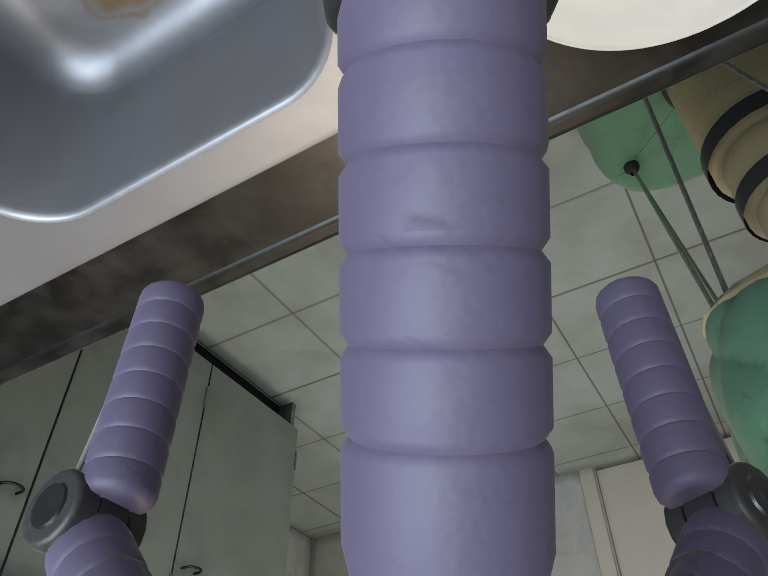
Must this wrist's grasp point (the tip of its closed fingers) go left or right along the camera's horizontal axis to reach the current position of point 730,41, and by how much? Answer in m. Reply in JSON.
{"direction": "right", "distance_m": 0.194}

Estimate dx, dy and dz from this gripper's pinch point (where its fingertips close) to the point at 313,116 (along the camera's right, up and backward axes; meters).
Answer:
(-0.047, 0.087, -0.288)

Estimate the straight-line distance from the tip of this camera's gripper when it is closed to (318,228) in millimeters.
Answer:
363

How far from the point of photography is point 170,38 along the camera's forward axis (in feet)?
1.757

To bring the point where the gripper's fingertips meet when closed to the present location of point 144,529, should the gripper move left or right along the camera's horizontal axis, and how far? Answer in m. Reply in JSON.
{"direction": "left", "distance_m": 0.046}

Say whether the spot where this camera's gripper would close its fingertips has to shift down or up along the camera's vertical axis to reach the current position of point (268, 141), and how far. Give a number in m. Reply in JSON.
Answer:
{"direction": "up", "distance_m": 0.075}

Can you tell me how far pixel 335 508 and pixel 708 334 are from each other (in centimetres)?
224.4

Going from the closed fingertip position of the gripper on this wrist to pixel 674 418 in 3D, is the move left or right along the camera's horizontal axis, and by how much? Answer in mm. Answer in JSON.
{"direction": "right", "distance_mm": 49}

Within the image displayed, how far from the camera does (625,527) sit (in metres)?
2.280

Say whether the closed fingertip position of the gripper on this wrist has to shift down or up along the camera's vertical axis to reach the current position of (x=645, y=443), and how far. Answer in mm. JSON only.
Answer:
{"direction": "down", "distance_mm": 47}

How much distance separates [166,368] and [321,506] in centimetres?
267.4

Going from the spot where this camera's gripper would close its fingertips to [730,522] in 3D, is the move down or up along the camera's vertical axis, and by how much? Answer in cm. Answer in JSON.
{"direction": "down", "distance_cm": 5.7}

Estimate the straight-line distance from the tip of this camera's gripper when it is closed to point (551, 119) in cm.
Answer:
32.2

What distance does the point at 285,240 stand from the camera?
0.498m

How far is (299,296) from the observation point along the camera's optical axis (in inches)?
68.72

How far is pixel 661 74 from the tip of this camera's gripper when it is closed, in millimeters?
332

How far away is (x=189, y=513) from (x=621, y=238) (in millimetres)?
1187

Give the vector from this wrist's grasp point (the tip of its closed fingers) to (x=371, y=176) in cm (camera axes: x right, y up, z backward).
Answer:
(-0.4, -1.2, 8.9)

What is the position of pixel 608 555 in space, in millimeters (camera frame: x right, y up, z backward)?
(743, -885, -2241)

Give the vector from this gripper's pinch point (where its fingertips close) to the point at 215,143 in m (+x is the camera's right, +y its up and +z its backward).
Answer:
(-0.111, 0.074, -0.303)
